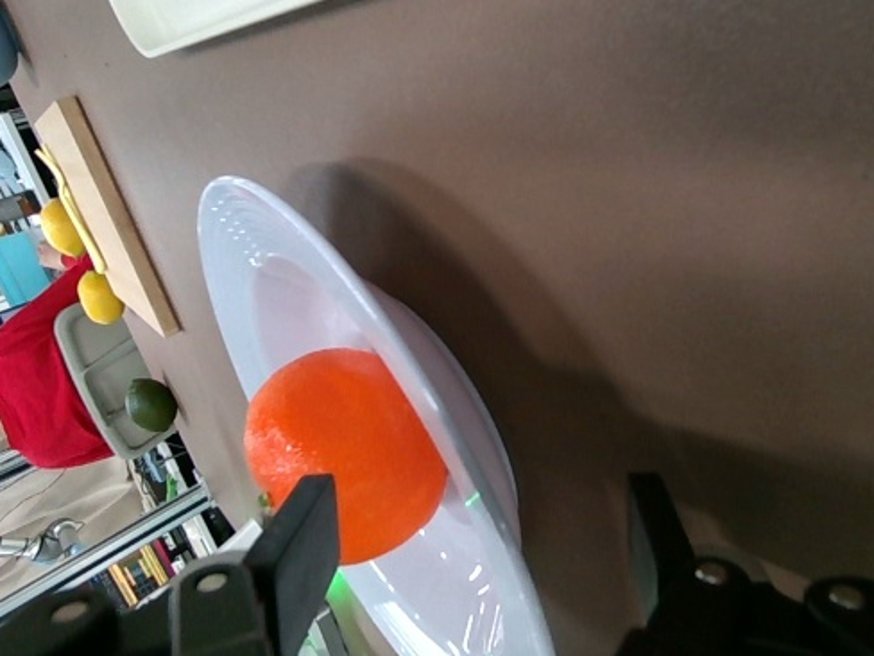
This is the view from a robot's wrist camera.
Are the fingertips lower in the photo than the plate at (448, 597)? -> no
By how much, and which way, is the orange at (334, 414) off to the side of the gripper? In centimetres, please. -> 4.9 cm left
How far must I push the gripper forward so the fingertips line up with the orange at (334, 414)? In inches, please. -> 2.1 in
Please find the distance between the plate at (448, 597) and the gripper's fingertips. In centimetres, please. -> 12.6 cm
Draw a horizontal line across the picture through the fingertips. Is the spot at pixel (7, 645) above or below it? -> below
